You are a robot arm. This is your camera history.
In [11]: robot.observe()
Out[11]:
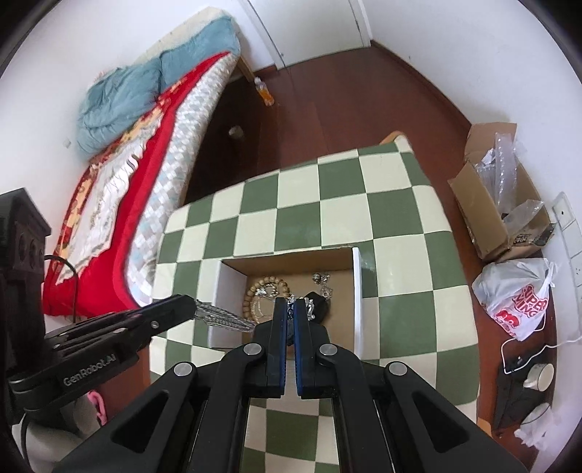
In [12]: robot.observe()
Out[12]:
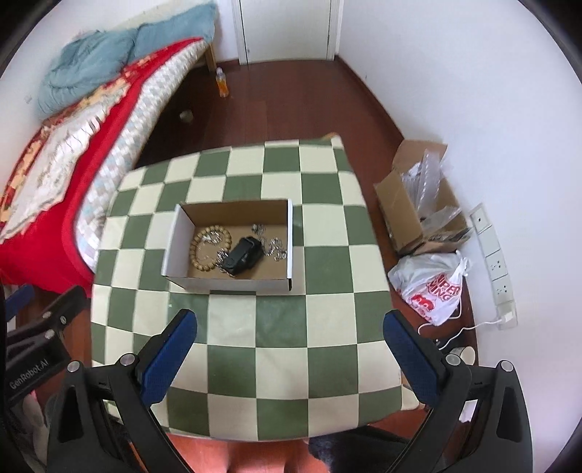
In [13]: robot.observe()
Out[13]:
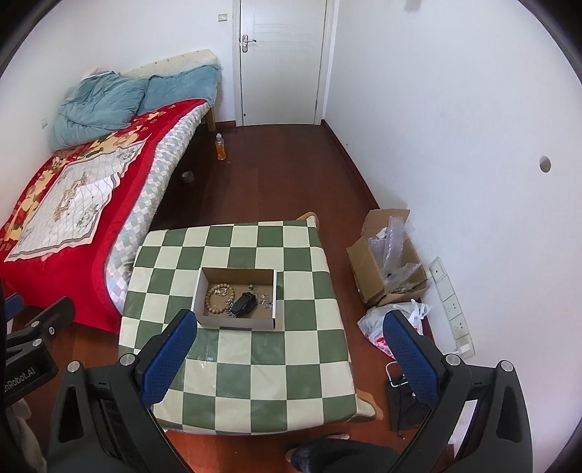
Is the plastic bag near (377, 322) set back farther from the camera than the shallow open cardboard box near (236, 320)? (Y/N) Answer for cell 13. Y.
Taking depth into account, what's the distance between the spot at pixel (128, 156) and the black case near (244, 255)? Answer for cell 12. Approximately 21.2 inches.
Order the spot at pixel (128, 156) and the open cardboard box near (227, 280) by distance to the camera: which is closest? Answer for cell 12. The open cardboard box near (227, 280).
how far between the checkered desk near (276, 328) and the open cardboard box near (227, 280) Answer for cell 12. Approximately 4.0 inches.
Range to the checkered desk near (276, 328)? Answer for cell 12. Approximately 12.2 inches.
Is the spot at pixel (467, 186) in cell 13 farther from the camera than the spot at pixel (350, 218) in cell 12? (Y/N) Y.
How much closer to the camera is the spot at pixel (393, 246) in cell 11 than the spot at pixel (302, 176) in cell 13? 51.1 inches.
